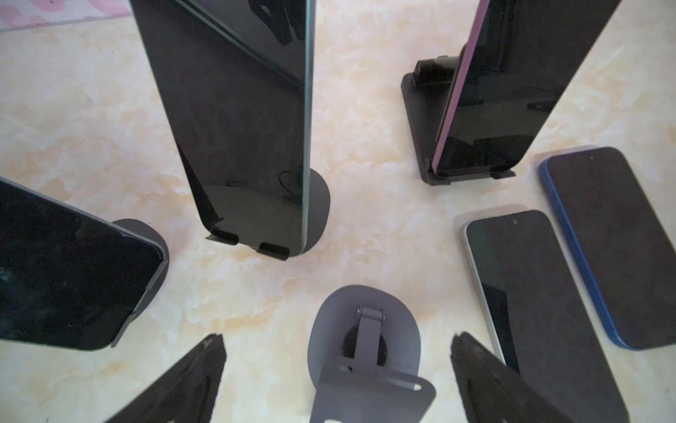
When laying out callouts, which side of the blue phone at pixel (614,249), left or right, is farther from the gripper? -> right
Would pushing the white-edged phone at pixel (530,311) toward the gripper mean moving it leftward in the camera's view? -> yes
